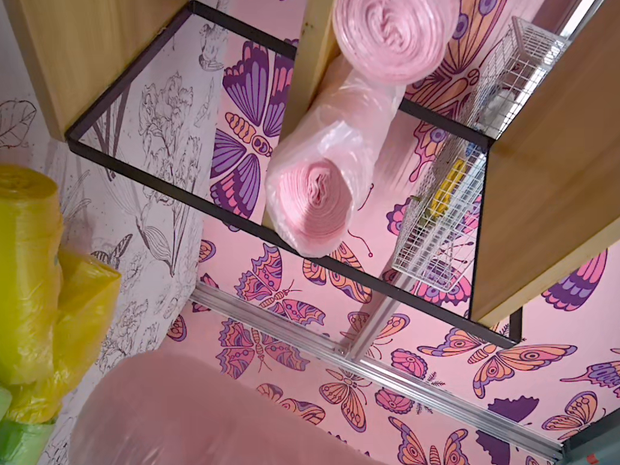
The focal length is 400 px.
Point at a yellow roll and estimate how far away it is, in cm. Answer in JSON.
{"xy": [9, 199], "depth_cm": 23.1}
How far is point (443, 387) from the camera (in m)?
1.003
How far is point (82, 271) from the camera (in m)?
0.344
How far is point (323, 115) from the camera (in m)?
0.173
